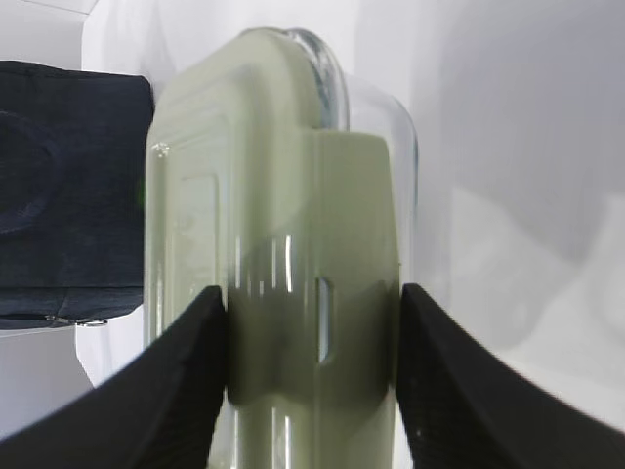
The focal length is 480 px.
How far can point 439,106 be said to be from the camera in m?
0.188

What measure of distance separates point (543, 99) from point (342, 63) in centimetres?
10.9

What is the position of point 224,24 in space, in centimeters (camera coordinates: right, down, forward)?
(-6.7, -14.2, 35.8)

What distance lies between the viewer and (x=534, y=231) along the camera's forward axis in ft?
0.509

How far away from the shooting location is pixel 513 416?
2.62 inches

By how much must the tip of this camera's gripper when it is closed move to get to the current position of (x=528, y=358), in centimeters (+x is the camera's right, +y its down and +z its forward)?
(7.1, 2.0, 3.5)

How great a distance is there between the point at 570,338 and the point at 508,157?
0.060 metres

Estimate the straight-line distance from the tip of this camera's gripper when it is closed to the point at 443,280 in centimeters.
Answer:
8.2

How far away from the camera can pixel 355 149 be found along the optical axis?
100mm

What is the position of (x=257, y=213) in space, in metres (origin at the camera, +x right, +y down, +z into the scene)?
(-0.013, -0.001, 0.106)

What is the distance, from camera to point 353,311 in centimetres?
10.2

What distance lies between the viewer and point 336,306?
100 millimetres

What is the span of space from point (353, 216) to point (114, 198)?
1.196ft

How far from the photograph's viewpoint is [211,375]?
0.321 ft

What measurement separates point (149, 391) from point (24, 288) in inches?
14.76

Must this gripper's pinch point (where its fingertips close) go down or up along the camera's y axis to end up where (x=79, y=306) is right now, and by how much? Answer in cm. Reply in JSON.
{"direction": "down", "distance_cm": 5.2}

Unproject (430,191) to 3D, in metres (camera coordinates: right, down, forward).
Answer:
(0.046, -0.010, 0.191)

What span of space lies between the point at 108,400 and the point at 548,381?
0.133 meters

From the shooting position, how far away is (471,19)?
0.578 feet

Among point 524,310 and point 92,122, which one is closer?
point 524,310

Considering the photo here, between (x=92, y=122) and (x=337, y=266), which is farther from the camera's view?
(x=92, y=122)

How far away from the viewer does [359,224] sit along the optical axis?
0.334 feet

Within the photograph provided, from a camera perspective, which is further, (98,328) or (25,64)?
(98,328)

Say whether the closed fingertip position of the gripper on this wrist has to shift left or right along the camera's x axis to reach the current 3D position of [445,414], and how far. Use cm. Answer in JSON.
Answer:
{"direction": "right", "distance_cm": 2.3}

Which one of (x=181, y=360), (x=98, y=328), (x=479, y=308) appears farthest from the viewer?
(x=98, y=328)

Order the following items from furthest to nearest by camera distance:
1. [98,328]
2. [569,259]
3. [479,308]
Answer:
[98,328] → [479,308] → [569,259]

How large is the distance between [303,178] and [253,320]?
0.110 ft
